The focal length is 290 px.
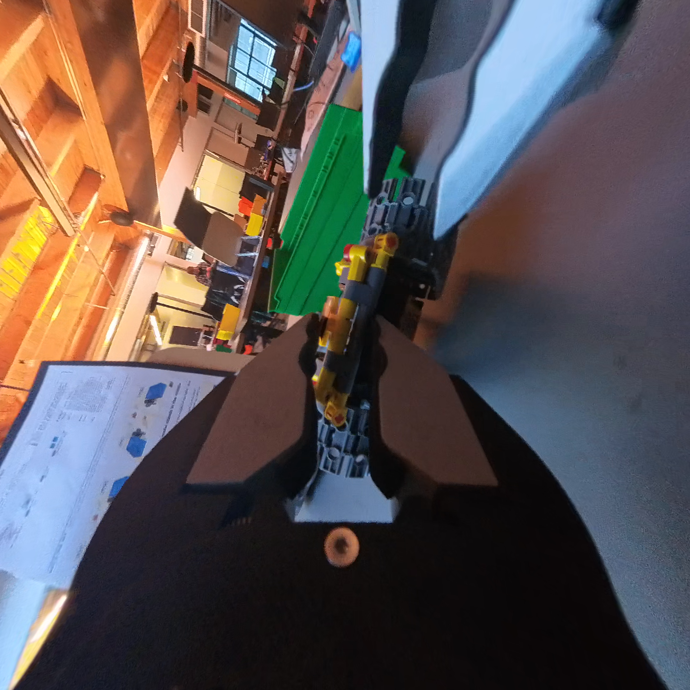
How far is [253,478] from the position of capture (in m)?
0.064

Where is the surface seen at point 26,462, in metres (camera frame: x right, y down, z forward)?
(-0.489, 0.180, 0.444)

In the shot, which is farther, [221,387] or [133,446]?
[133,446]

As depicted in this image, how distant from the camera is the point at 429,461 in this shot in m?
0.068

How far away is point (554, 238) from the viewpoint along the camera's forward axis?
0.182 meters

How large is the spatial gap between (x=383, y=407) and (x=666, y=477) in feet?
0.418

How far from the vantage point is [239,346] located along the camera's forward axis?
1.759m

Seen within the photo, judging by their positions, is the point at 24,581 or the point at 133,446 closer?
the point at 133,446

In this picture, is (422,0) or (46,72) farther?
(46,72)

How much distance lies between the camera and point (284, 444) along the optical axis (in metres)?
0.072

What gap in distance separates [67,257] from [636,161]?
20.978 ft

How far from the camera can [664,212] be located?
13.7cm

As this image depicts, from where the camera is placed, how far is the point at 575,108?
191 mm

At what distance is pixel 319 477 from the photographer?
38.8cm

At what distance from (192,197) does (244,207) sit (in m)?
3.592

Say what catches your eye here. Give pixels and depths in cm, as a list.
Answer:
- grey table (578, 354): 15.4 cm
- printed sheet (74, 448): 42.9 cm
- green plastic bin (321, 224): 38.9 cm

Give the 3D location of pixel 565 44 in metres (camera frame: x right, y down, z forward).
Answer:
(0.051, -0.070, 0.067)

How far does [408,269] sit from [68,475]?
0.550 meters
